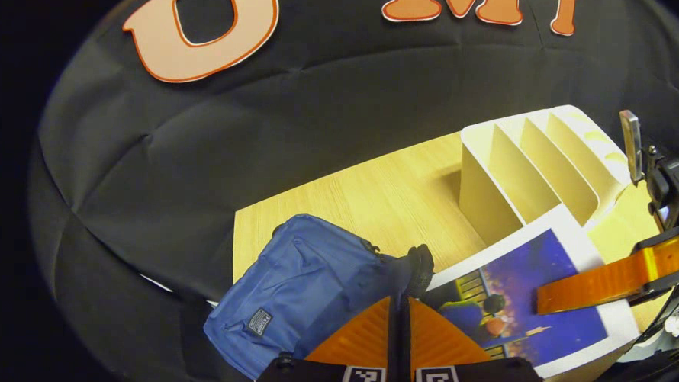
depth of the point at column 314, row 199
about 24.0 in
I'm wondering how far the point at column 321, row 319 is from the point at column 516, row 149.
about 17.3 in
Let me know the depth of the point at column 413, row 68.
about 17.7 in
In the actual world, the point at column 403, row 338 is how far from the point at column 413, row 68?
about 21.3 in
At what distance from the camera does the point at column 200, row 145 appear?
about 18.4 in
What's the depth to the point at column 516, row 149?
about 13.0 in
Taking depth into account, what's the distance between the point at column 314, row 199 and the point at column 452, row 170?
about 13.9 in
